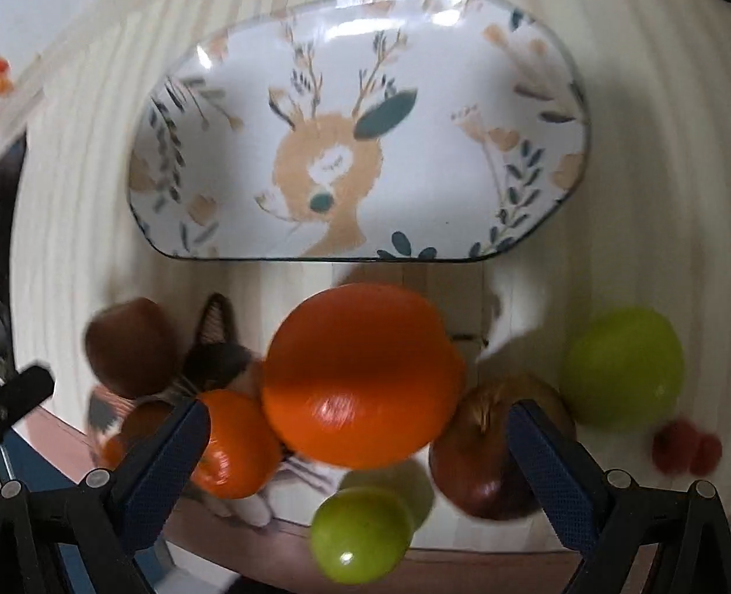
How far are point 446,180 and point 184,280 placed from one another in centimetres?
18.2

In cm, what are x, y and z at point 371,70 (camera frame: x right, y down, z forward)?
(0.4, -12.9, 17.7)

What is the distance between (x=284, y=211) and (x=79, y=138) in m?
0.299

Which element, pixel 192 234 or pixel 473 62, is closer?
pixel 473 62

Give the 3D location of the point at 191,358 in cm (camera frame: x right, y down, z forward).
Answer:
(-12.2, 4.3, 23.1)

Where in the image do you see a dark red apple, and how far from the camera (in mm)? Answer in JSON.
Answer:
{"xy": [488, 457], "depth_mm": 134}

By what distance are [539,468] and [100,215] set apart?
0.357m

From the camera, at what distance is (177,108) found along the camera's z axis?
210mm

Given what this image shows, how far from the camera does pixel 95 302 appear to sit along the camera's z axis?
0.864 ft

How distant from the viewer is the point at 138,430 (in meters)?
0.202

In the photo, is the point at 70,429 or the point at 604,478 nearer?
the point at 604,478

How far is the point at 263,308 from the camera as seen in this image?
0.694 feet

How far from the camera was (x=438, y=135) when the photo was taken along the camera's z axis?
0.171 m

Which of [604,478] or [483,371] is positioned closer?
[604,478]

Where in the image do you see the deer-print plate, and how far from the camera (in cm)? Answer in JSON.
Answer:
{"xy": [535, 95], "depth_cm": 16.1}

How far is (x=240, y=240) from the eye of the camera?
0.205 m

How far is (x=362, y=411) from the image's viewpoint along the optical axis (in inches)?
5.14

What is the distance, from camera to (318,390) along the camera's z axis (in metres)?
0.133

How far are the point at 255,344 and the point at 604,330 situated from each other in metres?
0.194
